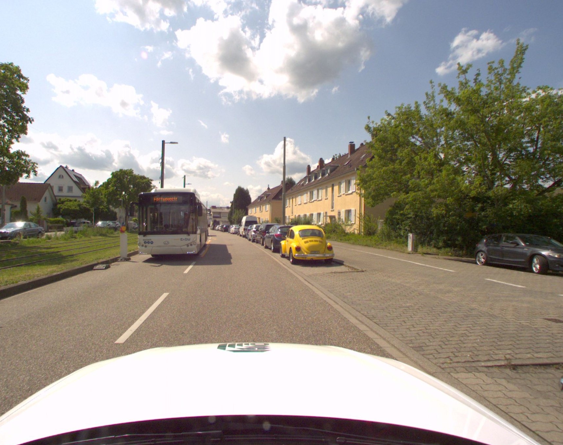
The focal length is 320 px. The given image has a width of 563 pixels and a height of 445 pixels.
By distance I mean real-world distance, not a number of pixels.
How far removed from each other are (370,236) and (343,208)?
382 inches

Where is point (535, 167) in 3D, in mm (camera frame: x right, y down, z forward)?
(9815, -2128, 13970)

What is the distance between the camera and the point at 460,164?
1892cm

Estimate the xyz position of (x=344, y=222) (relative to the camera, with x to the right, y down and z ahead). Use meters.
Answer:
(5.86, -0.03, 31.80)

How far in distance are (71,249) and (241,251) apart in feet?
33.5

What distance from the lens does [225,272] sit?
33.5 ft

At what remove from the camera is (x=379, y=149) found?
1980 centimetres

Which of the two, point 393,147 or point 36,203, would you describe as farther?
point 36,203

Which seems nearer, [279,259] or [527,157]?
[279,259]

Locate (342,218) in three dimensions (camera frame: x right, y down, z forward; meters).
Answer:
(5.77, -0.34, 32.43)

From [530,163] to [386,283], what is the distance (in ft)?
40.4

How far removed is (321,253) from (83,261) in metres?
9.22

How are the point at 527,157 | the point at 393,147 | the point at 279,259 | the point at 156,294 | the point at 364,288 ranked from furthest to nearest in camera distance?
the point at 393,147, the point at 527,157, the point at 279,259, the point at 364,288, the point at 156,294

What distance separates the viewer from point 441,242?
58.2 feet

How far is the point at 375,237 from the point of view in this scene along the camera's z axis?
900 inches

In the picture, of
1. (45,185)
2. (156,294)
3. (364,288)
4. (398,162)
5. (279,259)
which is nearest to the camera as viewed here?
(156,294)

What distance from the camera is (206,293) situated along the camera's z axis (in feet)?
22.7

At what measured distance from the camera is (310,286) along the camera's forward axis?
26.4 feet

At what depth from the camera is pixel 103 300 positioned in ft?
20.1

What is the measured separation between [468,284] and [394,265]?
3268mm

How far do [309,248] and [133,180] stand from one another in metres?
46.2

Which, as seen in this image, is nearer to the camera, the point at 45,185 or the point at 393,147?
the point at 393,147

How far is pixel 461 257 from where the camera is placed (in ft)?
52.9
